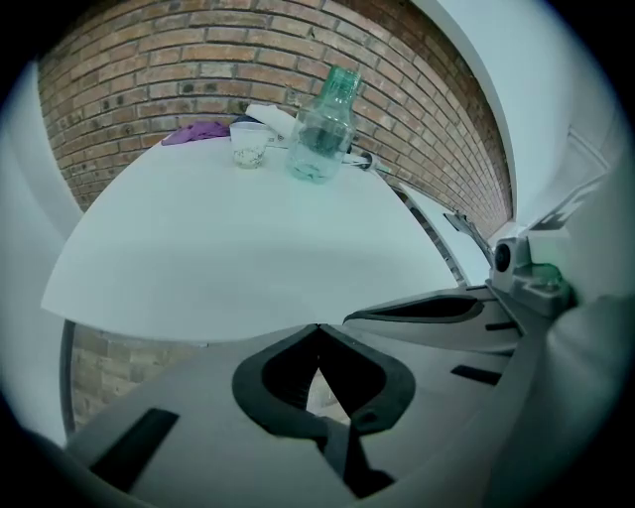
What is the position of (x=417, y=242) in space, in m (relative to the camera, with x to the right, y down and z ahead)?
(0.266, -0.025, 0.347)

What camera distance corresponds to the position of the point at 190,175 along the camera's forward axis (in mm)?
220

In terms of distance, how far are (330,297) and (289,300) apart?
54 millimetres

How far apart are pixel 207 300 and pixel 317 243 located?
161 millimetres

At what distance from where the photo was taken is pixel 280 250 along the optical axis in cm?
19.8

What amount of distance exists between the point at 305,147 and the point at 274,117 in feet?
0.64

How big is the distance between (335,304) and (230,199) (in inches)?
8.85

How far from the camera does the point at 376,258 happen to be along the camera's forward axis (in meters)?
0.26

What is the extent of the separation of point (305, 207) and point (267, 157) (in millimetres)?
206

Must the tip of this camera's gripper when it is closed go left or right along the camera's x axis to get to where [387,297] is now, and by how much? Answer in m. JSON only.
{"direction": "right", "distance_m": 0.105}

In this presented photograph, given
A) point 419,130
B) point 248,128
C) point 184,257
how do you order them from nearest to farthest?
point 184,257 → point 248,128 → point 419,130

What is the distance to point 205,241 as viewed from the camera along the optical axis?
0.552ft

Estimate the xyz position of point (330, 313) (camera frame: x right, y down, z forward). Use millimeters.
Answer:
(19, 74, 173)

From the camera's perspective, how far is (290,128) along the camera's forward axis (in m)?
0.35

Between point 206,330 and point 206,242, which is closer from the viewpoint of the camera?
point 206,330

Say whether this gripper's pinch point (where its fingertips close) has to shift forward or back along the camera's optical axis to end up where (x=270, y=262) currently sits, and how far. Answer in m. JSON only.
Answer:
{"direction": "forward", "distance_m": 0.075}

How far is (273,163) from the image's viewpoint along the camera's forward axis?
12.78 inches

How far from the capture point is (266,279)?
171 mm

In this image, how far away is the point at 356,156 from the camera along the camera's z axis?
0.47m

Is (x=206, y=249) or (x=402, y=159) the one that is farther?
(x=402, y=159)

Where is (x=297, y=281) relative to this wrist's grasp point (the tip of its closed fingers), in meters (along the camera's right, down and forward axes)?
(-0.030, -0.017, 0.073)

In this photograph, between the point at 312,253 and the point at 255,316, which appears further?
the point at 312,253

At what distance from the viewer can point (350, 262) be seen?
23.0cm

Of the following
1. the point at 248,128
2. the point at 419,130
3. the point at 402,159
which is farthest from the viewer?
the point at 402,159

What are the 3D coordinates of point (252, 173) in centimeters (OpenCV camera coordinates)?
(-12.9, -16.4, 27.6)

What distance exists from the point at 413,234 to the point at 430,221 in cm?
29.1

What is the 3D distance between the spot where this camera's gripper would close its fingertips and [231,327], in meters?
0.10
